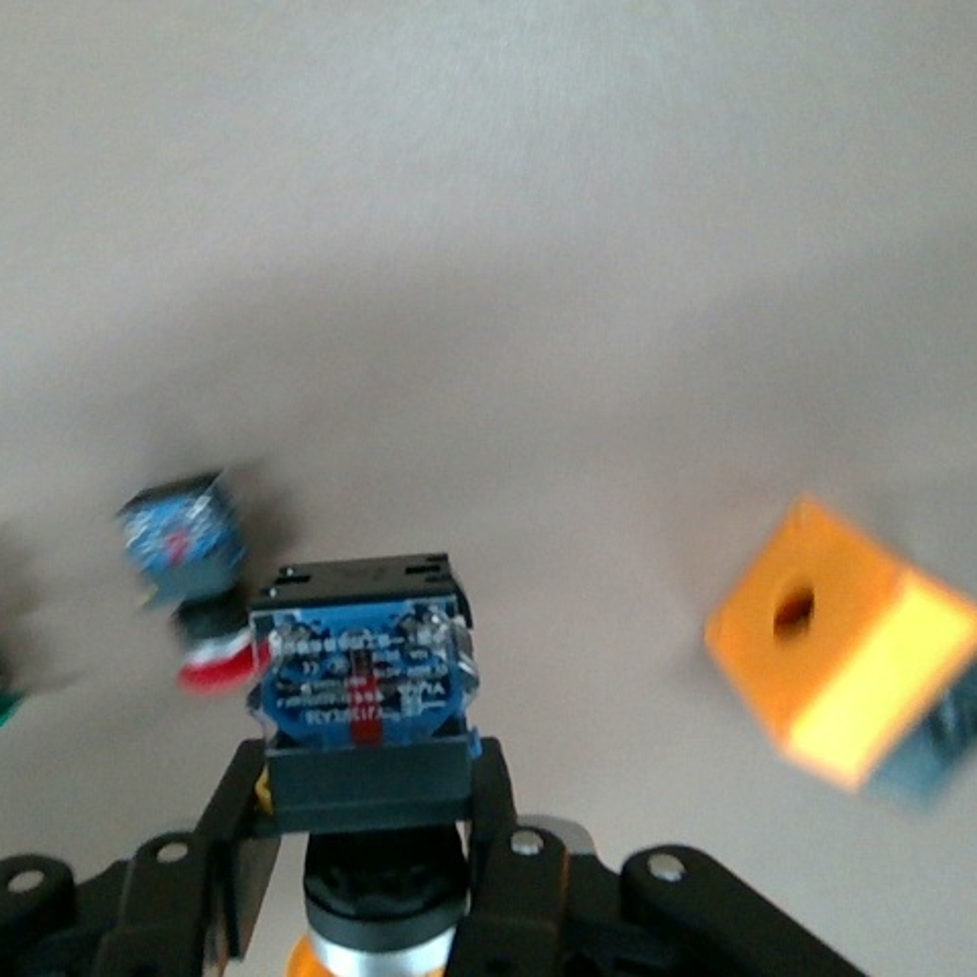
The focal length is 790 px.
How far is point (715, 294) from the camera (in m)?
0.287
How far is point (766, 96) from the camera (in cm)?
26.5
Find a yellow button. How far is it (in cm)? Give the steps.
Location: (837, 640)
Edge pixels: (743, 577), (925, 711)
Size in pixels = sqrt((925 - 743)^2 + (711 - 577)^2) = 226 px
Physical size ≈ 8.1 cm
Distance = focal length * physical size / size in pixels = 790 * 8.1 / 226 = 28.3 cm
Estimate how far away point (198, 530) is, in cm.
28.4
